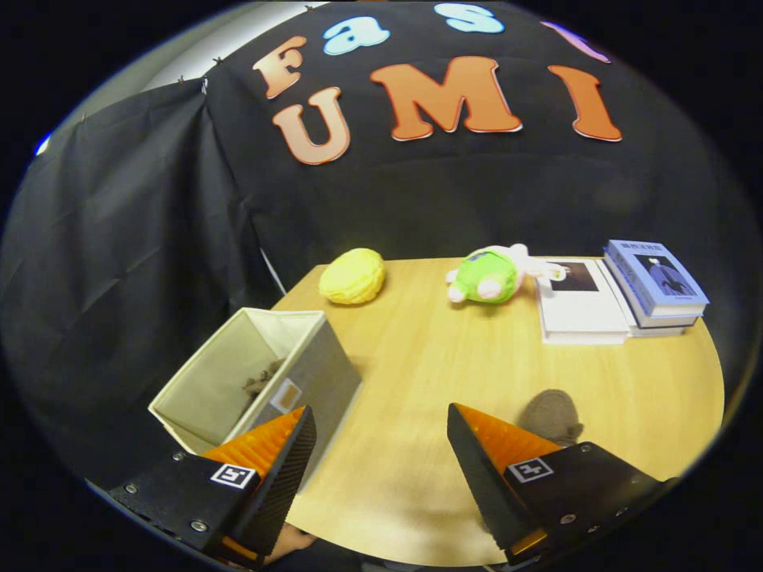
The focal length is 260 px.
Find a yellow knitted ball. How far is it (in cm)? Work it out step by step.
Position in the image: (352, 276)
Opposite edges: (320, 277), (385, 277)
Size in pixels = 385 - 320 = 65 px
True size ≈ 15.1 cm
Distance = focal length · true size / size in pixels = 260 · 15.1 / 65 = 60.4 cm
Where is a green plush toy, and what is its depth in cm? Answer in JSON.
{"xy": [489, 275], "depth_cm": 42.4}
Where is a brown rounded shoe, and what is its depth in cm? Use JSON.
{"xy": [551, 415], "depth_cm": 23.2}
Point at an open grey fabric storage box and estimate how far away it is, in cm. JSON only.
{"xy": [235, 379], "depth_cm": 35.9}
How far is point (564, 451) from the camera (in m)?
0.065
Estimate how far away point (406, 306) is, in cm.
57.0
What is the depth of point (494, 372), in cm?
36.7
